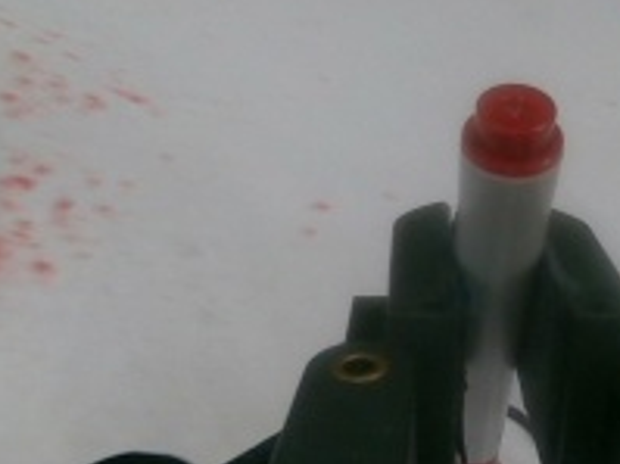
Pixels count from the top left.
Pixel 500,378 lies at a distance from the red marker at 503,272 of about 0.021m.
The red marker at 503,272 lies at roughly 0.085m from the camera.
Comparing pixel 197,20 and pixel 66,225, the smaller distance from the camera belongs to pixel 66,225.
